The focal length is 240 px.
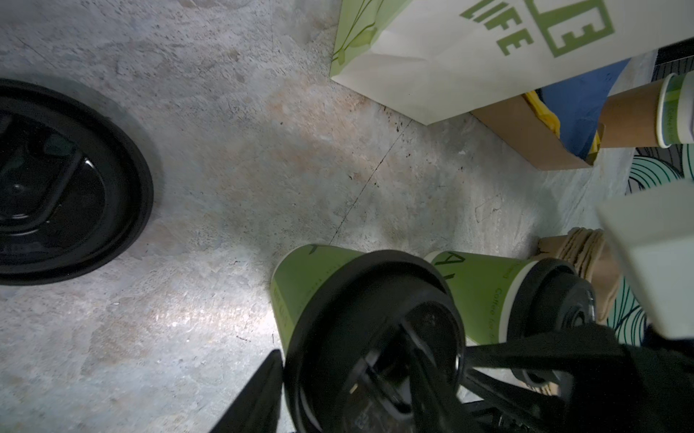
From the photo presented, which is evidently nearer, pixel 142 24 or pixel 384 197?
pixel 142 24

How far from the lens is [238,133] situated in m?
0.17

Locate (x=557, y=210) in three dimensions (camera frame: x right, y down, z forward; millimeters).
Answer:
(351, -19, 394)

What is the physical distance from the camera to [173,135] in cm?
15.2

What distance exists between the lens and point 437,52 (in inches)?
5.94

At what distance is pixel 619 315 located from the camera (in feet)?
1.79

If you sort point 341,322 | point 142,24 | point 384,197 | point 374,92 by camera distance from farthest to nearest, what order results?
1. point 384,197
2. point 374,92
3. point 142,24
4. point 341,322

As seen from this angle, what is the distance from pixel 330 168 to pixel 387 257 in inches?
4.66

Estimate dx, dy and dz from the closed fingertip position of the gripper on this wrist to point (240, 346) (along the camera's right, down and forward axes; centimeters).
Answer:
(-7.5, 3.6, 8.9)

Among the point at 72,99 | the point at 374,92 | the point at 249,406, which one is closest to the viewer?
the point at 249,406

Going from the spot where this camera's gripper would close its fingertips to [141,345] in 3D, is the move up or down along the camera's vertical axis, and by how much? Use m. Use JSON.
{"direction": "down", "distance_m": 0.022}

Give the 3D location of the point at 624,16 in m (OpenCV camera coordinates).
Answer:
(0.128, -0.087, 0.110)

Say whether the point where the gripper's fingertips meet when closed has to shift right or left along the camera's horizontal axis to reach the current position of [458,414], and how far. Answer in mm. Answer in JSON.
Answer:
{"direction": "right", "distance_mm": 32}

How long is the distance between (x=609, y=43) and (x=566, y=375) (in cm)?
15.6

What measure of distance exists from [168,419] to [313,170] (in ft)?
0.63

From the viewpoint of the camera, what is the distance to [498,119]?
26.8cm

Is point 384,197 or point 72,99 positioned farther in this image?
point 384,197

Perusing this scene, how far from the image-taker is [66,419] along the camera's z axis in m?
0.14

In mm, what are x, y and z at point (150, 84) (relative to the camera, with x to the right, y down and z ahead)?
(-114, -77, 145)

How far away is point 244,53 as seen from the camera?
6.52 inches

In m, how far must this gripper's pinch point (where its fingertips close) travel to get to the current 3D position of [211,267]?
0.12

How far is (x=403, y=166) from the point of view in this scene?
0.24 m

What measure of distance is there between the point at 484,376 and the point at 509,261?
0.09 meters

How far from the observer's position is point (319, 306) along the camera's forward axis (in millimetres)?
90

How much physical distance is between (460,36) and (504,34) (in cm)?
2.3

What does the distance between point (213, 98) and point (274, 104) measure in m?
0.04

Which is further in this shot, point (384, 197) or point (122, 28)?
point (384, 197)
